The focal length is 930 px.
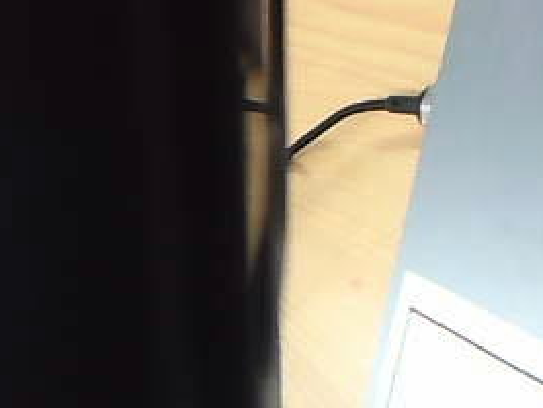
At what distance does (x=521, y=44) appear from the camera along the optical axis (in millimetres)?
218

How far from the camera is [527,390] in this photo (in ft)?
0.642

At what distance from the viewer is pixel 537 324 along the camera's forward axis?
19.6 centimetres

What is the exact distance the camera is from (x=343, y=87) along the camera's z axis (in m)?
0.362

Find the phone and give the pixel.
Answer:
[44,245]

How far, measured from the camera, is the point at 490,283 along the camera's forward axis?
21.4cm

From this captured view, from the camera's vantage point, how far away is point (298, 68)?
0.411 metres

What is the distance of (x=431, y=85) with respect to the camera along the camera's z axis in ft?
0.889

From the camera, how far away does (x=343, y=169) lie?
35.0 centimetres
